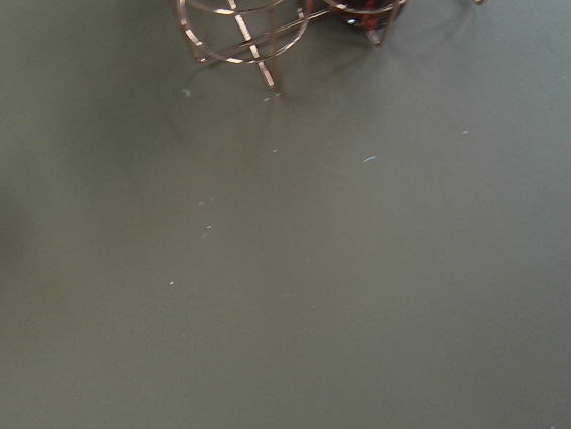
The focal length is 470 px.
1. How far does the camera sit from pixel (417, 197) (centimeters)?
About 35.3 cm
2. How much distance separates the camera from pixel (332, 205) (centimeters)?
About 35.1 cm
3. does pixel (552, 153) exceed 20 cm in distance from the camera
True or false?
True
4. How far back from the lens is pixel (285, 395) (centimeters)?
About 33.3 cm
